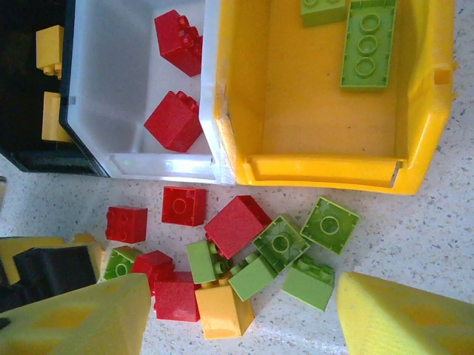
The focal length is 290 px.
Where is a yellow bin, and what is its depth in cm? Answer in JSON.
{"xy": [311, 111], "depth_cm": 22.7}
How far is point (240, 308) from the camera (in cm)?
22.2
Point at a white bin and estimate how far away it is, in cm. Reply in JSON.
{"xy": [112, 74], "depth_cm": 24.1}
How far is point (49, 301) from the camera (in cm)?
7.1
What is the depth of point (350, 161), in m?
0.179
